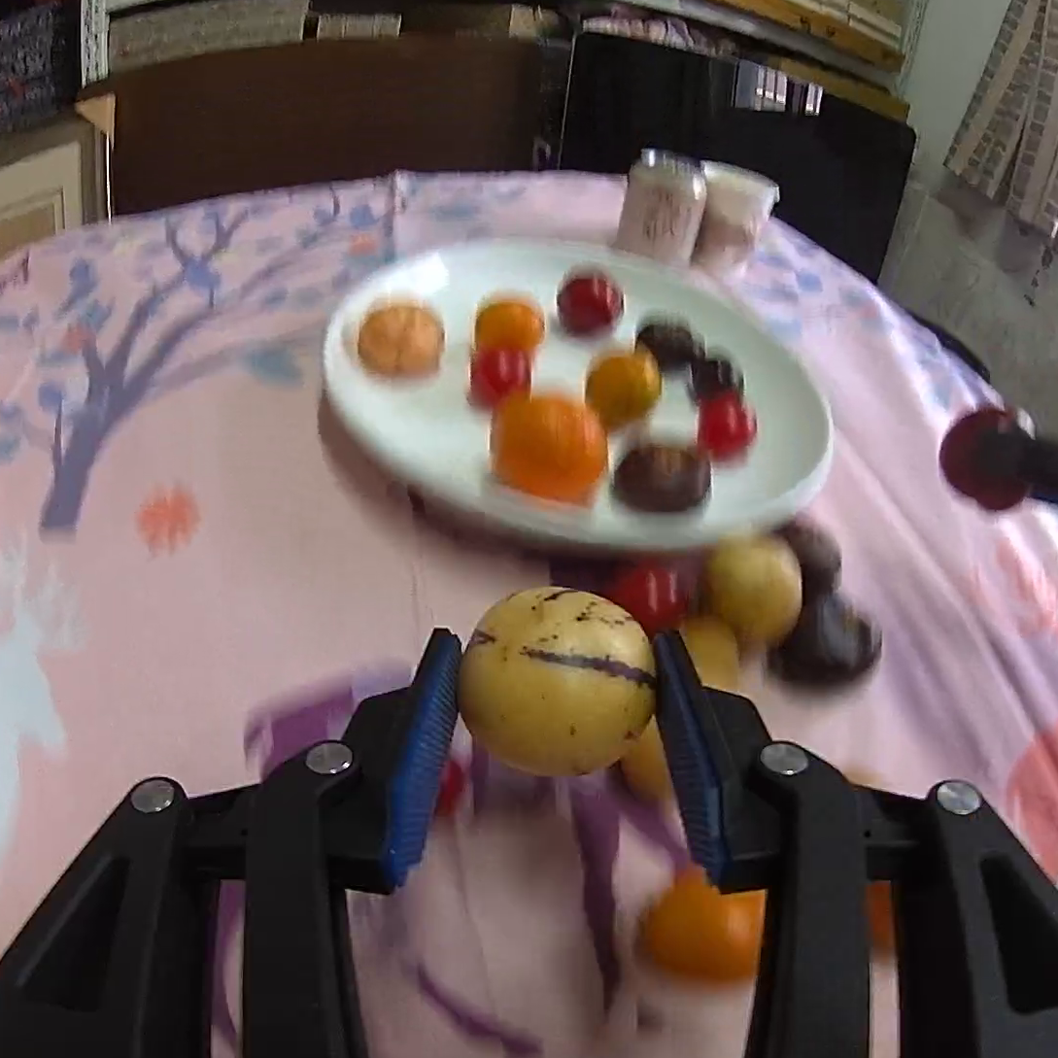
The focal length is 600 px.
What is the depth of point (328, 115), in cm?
87.2
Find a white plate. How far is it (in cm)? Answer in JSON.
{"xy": [419, 431], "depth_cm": 26.6}
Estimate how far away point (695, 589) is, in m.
0.21
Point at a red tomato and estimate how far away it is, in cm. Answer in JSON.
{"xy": [727, 426], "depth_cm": 27.2}
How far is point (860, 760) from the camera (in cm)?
18.8
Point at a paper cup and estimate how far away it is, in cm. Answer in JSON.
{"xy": [743, 198], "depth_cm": 42.8}
